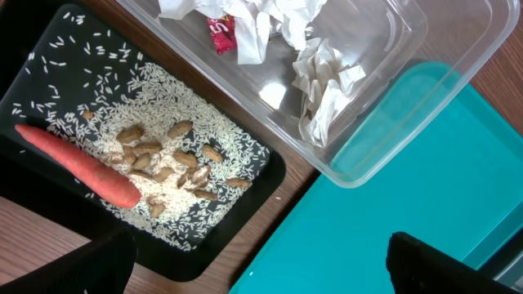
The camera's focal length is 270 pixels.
Q1. The crumpled napkins at x=328, y=73 from the carrot at x=78, y=167, distance in metres?
A1. Roughly 0.255m.

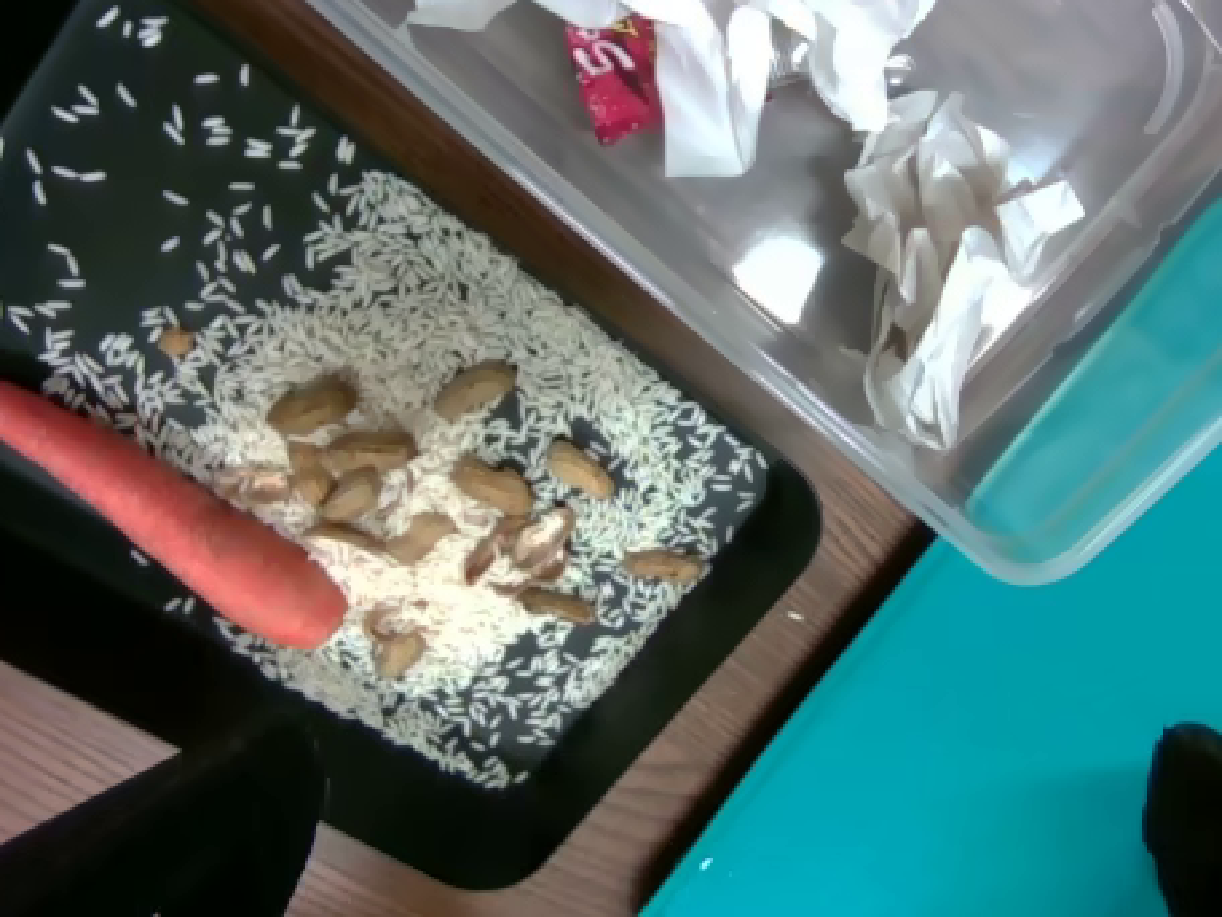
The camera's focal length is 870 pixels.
Q2. The black tray at x=762, y=542 from the carrot at x=146, y=508, distance in metres?
A2. Roughly 0.194m.

